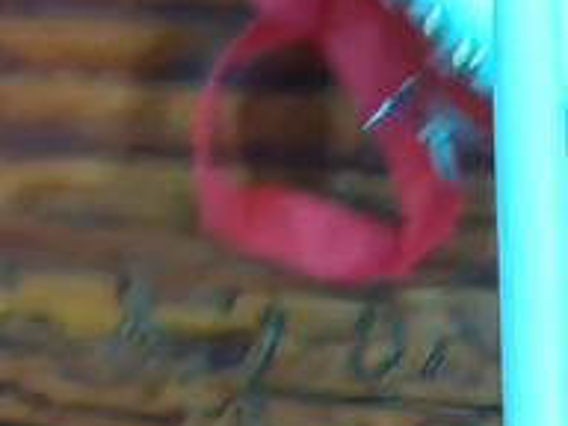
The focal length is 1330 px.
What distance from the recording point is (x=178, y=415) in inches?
18.89

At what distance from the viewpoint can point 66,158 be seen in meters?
0.488

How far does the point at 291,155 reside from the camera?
18.73 inches

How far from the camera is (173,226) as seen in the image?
48.2 cm

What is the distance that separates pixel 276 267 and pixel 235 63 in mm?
71

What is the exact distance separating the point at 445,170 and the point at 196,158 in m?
0.084

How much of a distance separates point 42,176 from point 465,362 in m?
0.159

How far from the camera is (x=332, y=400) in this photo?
472 mm

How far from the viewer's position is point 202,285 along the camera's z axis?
1.574ft

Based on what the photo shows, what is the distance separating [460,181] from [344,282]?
55 millimetres

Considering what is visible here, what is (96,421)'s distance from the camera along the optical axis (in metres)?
0.484

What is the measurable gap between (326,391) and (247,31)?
0.418 ft

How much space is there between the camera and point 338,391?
47.2cm

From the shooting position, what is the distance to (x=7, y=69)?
0.492m

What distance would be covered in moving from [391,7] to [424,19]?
0.017 m

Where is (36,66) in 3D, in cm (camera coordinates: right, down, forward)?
(-8.2, -4.9, 49.0)

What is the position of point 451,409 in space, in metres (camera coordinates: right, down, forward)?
(0.057, 0.069, 0.465)

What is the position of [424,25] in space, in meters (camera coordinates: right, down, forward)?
(0.037, -0.051, 0.363)
